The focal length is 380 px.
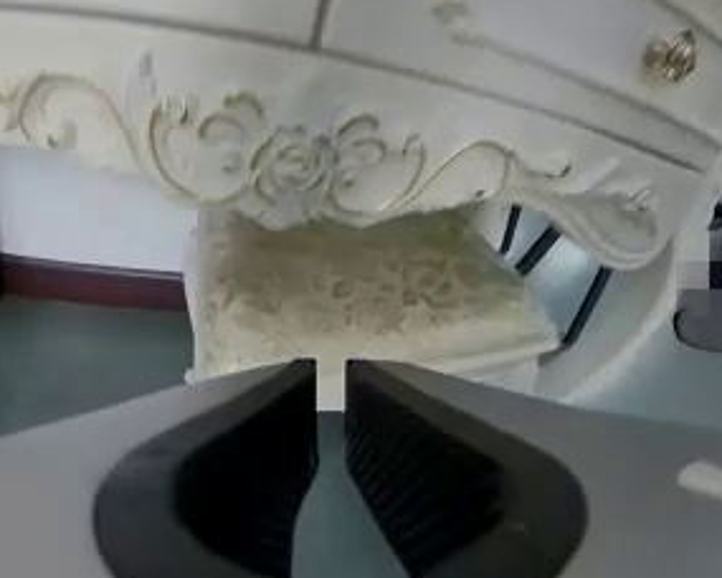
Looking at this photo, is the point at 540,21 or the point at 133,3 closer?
the point at 133,3

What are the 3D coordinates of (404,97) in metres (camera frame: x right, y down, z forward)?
(0.022, -0.089, 0.164)

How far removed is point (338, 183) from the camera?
182 mm

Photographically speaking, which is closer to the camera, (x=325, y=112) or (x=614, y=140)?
(x=325, y=112)

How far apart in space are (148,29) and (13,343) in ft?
2.412

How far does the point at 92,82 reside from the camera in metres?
0.113

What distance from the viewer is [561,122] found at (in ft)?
0.642

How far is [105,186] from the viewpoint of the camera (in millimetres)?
530

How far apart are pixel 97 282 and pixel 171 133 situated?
667mm

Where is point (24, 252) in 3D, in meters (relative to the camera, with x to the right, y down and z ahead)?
(-0.625, -0.032, 0.565)

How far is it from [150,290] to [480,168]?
0.696 metres

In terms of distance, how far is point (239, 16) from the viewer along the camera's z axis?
0.391 ft

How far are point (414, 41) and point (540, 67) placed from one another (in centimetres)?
7.5

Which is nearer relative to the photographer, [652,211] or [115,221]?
[652,211]

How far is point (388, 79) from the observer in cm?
15.7

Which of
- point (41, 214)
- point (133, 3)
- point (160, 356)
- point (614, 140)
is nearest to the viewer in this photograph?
point (133, 3)

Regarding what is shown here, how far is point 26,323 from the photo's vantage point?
1.931ft

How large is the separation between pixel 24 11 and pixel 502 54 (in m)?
0.216

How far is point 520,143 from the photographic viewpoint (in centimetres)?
19.6

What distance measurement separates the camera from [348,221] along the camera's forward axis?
203mm

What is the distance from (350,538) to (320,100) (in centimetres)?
64.0

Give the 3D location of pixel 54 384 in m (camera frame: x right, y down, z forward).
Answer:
(-0.511, 0.192, 0.553)

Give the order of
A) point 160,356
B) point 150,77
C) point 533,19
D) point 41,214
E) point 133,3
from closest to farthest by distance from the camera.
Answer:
point 133,3
point 150,77
point 533,19
point 41,214
point 160,356
